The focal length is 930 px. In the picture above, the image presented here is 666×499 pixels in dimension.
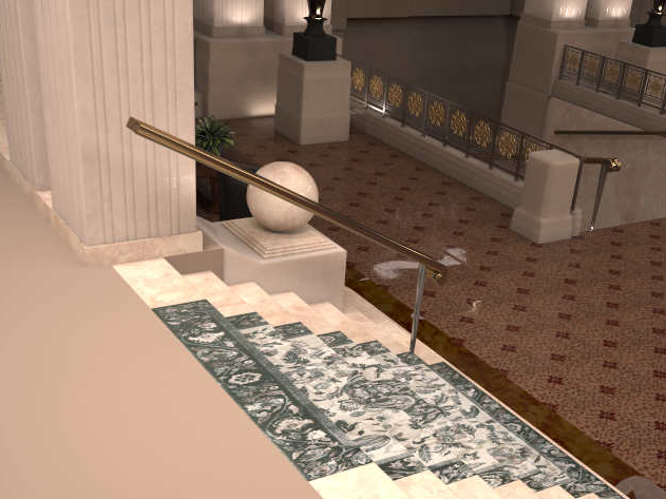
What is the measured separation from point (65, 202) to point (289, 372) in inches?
76.2

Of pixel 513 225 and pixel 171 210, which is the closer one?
pixel 171 210

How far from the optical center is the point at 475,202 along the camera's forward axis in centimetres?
1037

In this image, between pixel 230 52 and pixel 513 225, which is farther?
pixel 230 52

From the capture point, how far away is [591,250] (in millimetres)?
9252

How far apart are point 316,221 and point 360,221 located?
1.49 feet

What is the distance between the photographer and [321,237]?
670cm

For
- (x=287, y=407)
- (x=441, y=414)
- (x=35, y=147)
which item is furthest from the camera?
(x=35, y=147)

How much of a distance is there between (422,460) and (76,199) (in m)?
2.65

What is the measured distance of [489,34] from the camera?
23.8m

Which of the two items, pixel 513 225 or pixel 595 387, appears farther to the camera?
pixel 513 225

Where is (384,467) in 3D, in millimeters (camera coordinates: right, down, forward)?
(236, 997, 4177)

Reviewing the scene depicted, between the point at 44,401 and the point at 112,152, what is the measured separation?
1.78 m

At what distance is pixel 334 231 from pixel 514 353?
2.74m

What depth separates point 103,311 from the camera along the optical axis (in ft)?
17.0

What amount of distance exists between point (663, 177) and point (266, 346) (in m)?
10.0

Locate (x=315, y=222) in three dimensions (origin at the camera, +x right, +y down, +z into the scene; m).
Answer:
(-0.18, -0.26, 9.46)

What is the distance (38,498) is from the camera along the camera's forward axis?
362cm

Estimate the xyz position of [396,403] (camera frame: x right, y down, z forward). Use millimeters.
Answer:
(357, 865, 5189)

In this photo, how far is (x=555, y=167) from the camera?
908 centimetres

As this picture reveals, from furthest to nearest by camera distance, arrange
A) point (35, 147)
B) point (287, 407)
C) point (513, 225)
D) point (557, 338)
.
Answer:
1. point (513, 225)
2. point (557, 338)
3. point (35, 147)
4. point (287, 407)

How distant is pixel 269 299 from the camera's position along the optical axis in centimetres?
608

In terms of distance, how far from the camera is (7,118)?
22.5ft
